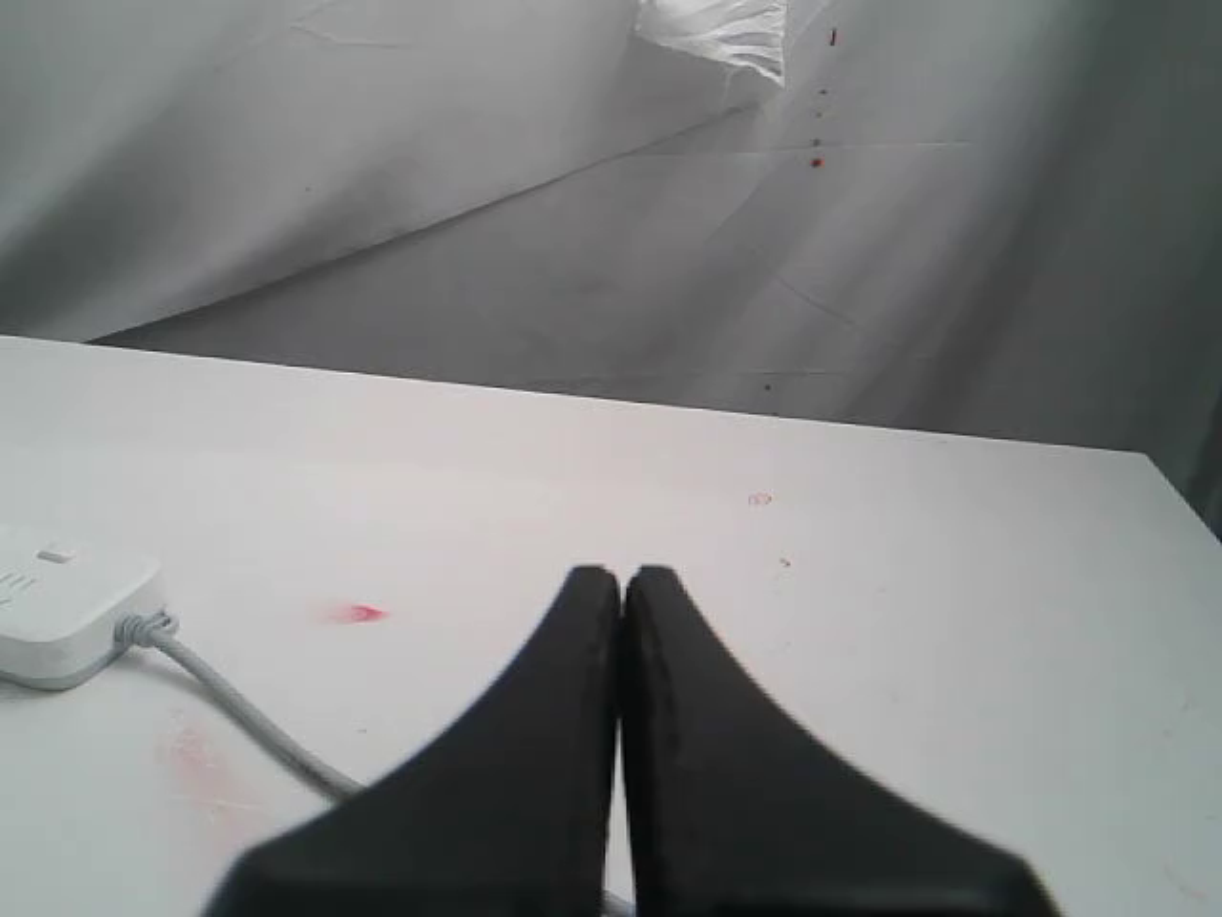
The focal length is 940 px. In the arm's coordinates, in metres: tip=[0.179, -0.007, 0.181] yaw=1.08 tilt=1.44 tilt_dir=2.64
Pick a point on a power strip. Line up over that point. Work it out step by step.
Power strip: at (65, 591)
Where the gripper would land: below the image
Error right in the image ~ -0.223 m
Error up in the image ~ 0.239 m
Image right, in the arm's axes = (cos(yaw), sin(yaw)) = (cos(1.08), sin(1.08)) = (0.471, 0.882)
Image up, in the arm's axes = (-sin(yaw), cos(yaw)) = (-0.882, 0.471)
Move = error right * image right + error up * image up = -0.223 * (0.471, 0.882) + 0.239 * (-0.882, 0.471) = (-0.316, -0.084) m
Target = tip + move = (0.179, -0.007) + (-0.316, -0.084) = (-0.137, -0.091) m
Length of the move = sqrt((-0.316)**2 + (-0.084)**2) = 0.327 m
Lined up already (within 0.02 m)? 0.327 >= 0.02, so no
